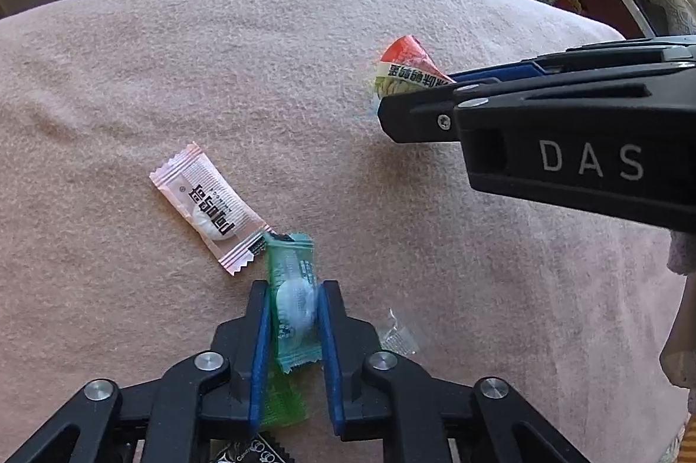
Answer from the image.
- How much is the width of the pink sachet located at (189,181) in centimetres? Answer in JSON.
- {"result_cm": 2.0}
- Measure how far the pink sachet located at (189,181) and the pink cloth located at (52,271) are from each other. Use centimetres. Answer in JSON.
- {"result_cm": 6.5}
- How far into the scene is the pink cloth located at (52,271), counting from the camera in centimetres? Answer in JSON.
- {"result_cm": 11.2}
